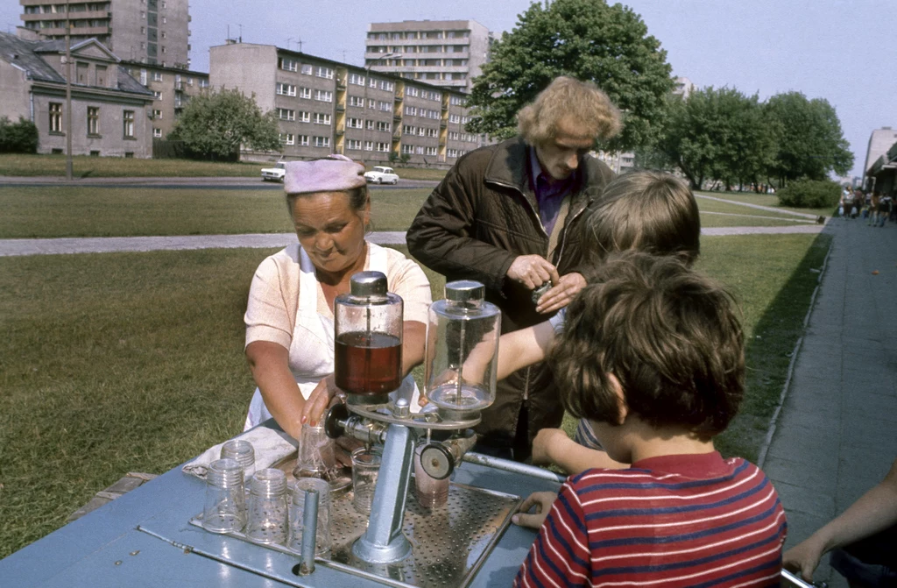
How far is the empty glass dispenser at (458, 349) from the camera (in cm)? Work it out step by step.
Edge pixels: (468, 280), (457, 417)
True size ≈ 23.2 cm
Size in the image = sqrt((468 - 457)^2 + (417 - 280)^2) = 137 px
Focal length ≈ 700 px
Depth = focal length * true size / size in the image = 700 * 23.2 / 137 = 118.5 cm
